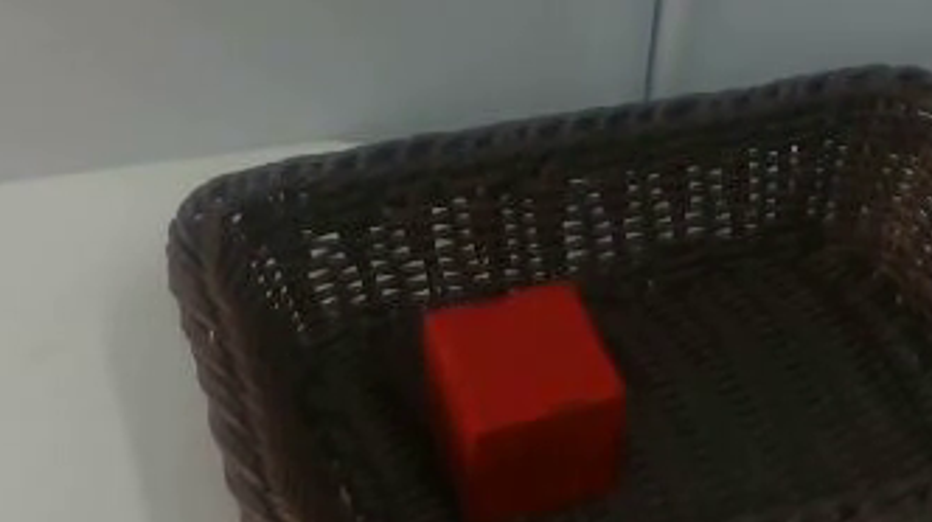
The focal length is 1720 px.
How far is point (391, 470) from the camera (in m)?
0.558
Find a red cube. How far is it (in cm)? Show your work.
Location: (523, 399)
Opposite edges: (502, 295), (558, 509)
Size in pixels = √((558 − 502)² + (509 − 295)²) = 221 px
Physical size ≈ 7.0 cm
Distance = focal length × physical size ÷ size in pixels = 1720 × 7.0 ÷ 221 = 54.5 cm
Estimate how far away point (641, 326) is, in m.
0.610
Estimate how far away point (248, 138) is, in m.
0.668
